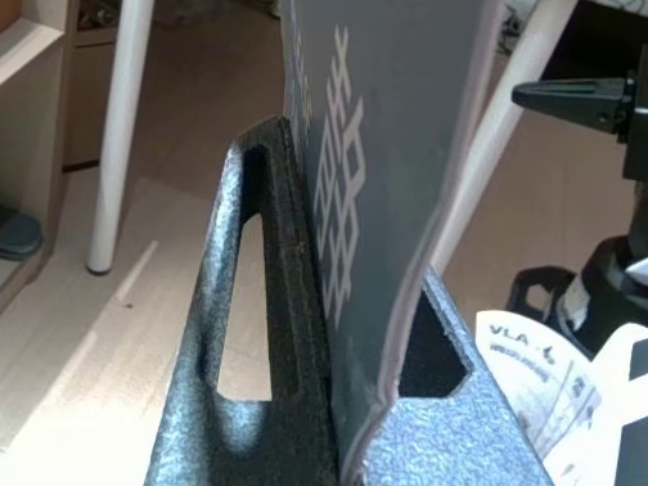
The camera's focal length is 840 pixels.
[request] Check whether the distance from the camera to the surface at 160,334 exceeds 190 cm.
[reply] no
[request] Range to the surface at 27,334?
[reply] 119.2 cm
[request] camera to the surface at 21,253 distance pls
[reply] 118.3 cm
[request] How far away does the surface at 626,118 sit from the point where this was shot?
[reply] 56.8 cm
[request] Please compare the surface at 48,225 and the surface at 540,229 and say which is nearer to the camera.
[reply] the surface at 48,225
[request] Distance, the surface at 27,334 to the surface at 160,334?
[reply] 19.9 cm
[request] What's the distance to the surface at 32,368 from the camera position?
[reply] 115.3 cm
